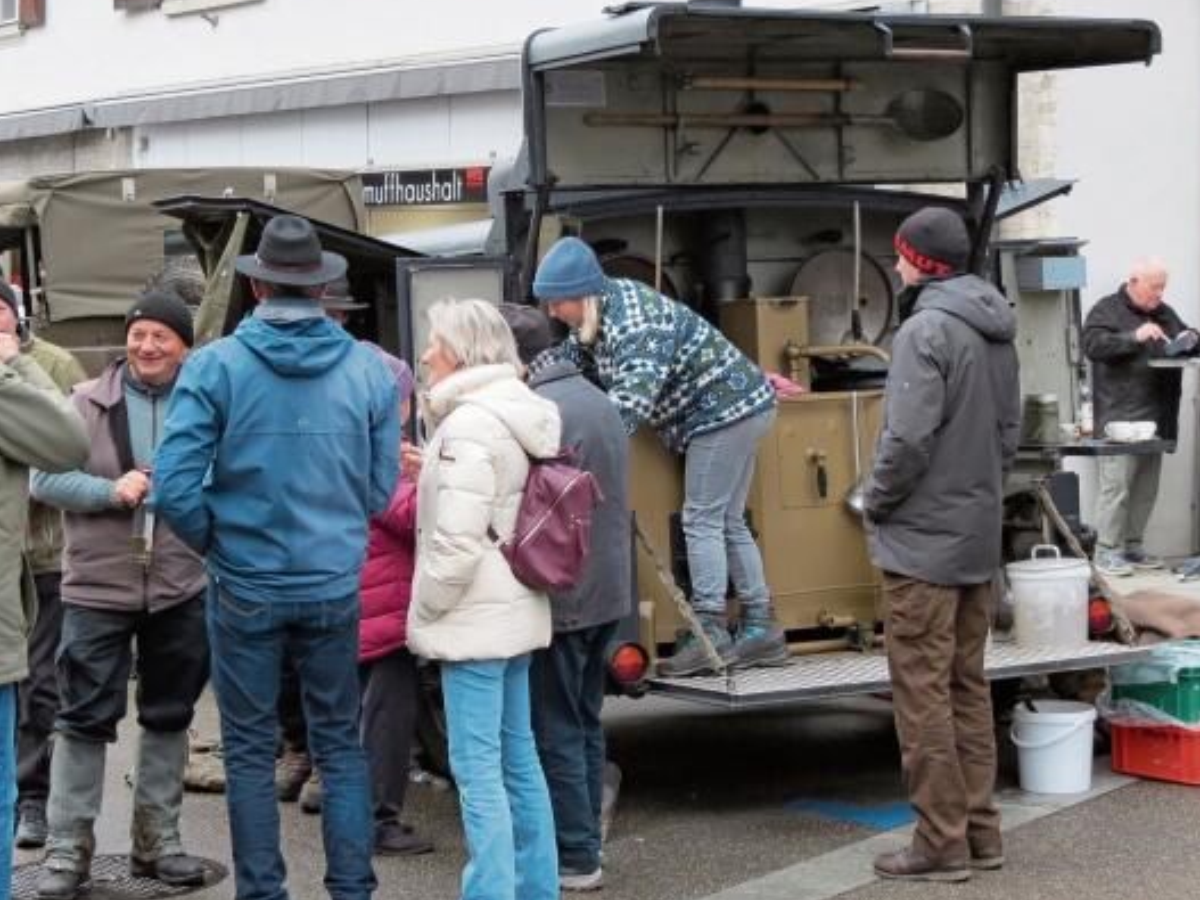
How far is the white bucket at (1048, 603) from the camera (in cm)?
770.3
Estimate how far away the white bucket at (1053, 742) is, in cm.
768.8
